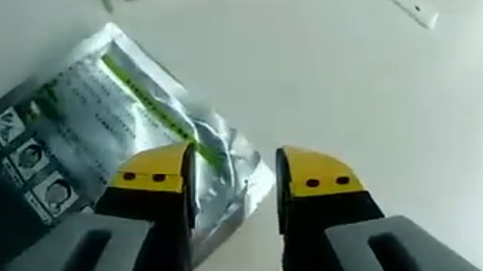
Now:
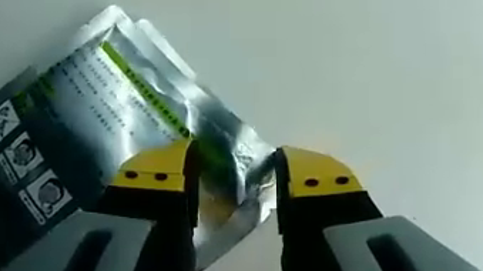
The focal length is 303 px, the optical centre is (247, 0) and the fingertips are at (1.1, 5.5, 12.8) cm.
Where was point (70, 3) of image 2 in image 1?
[66, 19]
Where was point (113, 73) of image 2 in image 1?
[115, 83]
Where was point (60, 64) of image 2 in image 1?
[63, 75]
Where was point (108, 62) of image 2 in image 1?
[110, 73]
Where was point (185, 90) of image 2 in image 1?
[181, 99]
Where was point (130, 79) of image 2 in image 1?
[130, 88]
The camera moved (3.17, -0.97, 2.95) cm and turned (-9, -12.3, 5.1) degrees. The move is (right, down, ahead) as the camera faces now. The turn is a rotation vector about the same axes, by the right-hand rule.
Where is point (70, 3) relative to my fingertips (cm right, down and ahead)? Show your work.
Match in image 1: (66, 19)
Lens distortion: significant, but it mostly cancels in the depth
With the camera's turn undone = (66, 19) rotated by (9, 12.3, -5.1) degrees = (146, -17)
Disparity in x = 146 − 70 = 76 px
Pixels from centre = 146 − 247 = -101 px
Depth = (focal length × move right − pixels from centre × move ahead) / disparity = (303 × 3.17 − (-101) × 2.95) / 76 = (960.51 − (-297.95)) / 76 = 1258.46 / 76 = 16.6 cm
Right of the camera ≈ -11.0 cm
Down from the camera ≈ 0.2 cm
From the fingertips = (right, down, depth) − fingertips = (-11.0, 0.2, 16.6) − (1.1, 5.5, 12.8) = (-12.1, -5.3, 3.8) cm
Between the fingers? no
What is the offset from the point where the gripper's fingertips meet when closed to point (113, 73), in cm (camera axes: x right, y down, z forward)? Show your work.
Match in image 1: (115, 83)
Lens distortion: significant, but it mostly cancels in the depth
With the camera's turn undone = (115, 83) rotated by (9, 12.3, -5.1) degrees = (195, 37)
Disparity in x = 195 − 113 = 82 px
Pixels from centre = 195 − 247 = -52 px
Depth = (focal length × move right − pixels from centre × move ahead) / disparity = (303 × 3.17 − (-52) × 2.95) / 82 = (960.51 − (-153.4)) / 82 = 1113.91 / 82 = 13.6 cm
Right of the camera ≈ -6.6 cm
Down from the camera ≈ 3.6 cm
From the fingertips = (right, down, depth) − fingertips = (-6.6, 3.6, 13.6) − (1.1, 5.5, 12.8) = (-7.7, -1.9, 0.8) cm
Between the fingers? no
